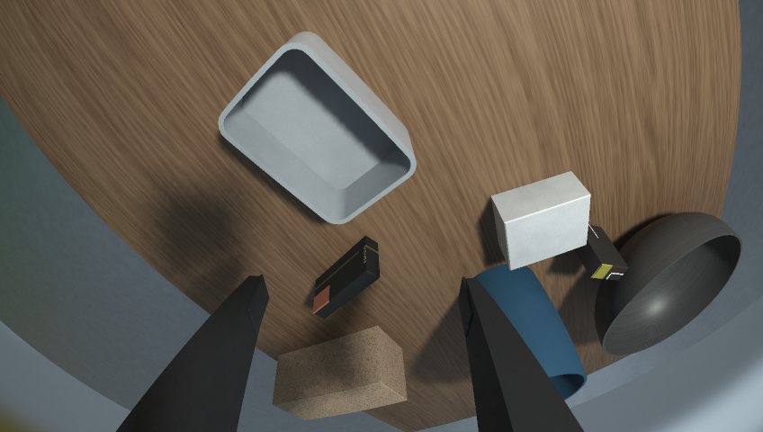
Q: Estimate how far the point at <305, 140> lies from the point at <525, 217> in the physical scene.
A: Roughly 152mm.
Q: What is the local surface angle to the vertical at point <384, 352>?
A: Roughly 0°.
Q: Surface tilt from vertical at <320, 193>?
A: Roughly 0°.
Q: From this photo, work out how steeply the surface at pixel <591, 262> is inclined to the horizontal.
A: Roughly 90°.
